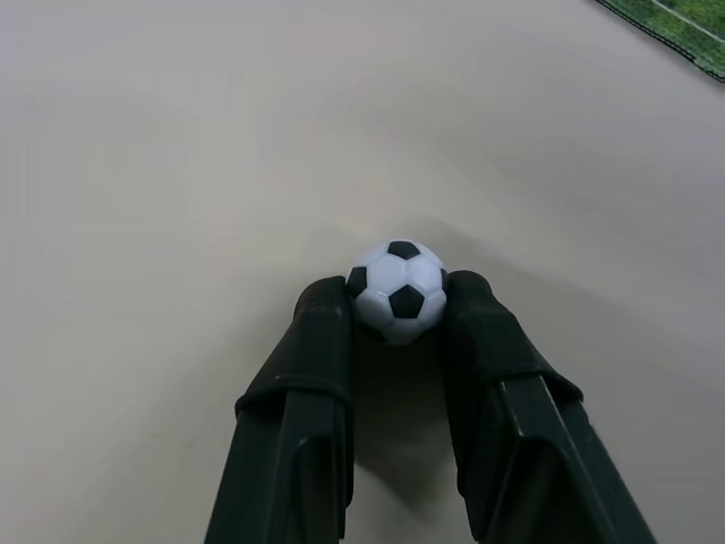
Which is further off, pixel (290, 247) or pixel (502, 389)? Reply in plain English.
Pixel (290, 247) is further away.
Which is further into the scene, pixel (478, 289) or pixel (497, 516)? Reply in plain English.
That's pixel (478, 289).
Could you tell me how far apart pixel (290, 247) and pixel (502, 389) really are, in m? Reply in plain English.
Roughly 0.060 meters.
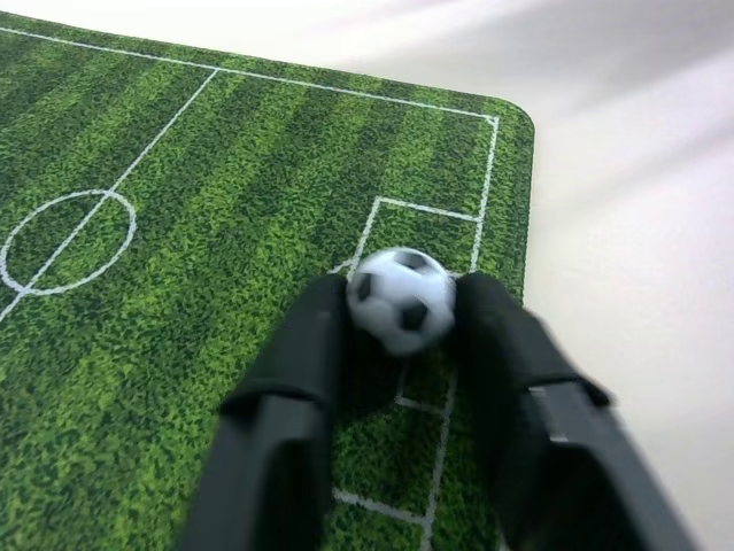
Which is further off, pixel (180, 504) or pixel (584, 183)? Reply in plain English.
Pixel (584, 183) is further away.
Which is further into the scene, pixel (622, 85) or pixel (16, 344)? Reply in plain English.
That's pixel (622, 85).
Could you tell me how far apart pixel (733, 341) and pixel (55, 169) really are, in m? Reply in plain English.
Roughly 0.189 meters.
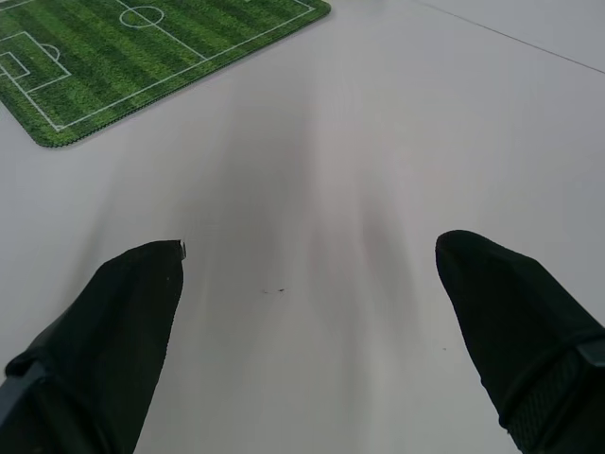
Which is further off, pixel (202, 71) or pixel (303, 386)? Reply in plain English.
Pixel (202, 71) is further away.
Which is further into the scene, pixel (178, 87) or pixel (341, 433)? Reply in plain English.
That's pixel (178, 87).
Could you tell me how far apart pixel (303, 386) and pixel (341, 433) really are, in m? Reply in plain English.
Roughly 0.020 meters.
